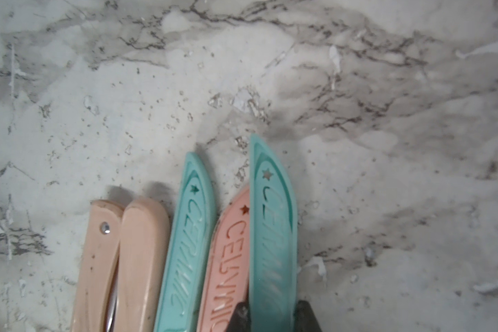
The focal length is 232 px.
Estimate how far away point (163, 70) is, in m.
0.11
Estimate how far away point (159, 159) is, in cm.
11.5
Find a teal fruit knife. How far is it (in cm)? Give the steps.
Location: (271, 247)
Edges: (250, 262), (297, 263)
Apparent size = √((297 − 250)² + (263 − 262)²) = 47 px
Real size ≈ 1.8 cm
Distance from the camera = focal length × real size ÷ apparent size = 232 × 1.8 ÷ 47 = 8.9 cm
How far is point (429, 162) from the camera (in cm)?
8.7
